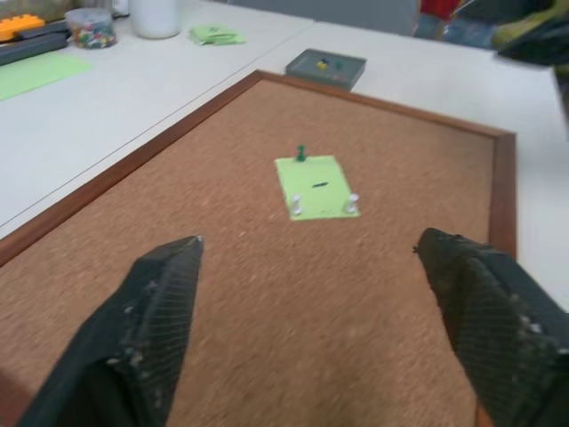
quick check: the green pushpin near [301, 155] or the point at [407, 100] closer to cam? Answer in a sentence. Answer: The green pushpin near [301, 155] is the nearer one.
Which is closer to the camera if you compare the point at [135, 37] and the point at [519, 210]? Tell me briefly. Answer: Should be the point at [519, 210].
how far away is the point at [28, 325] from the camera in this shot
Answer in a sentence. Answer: I'd estimate 178 mm.
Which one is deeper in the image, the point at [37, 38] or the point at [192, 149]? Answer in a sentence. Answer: The point at [37, 38] is the farther one.
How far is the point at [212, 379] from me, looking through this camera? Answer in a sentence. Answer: The camera is 163 mm from the point at [212, 379].
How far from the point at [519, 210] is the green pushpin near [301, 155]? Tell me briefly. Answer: Approximately 189 mm.
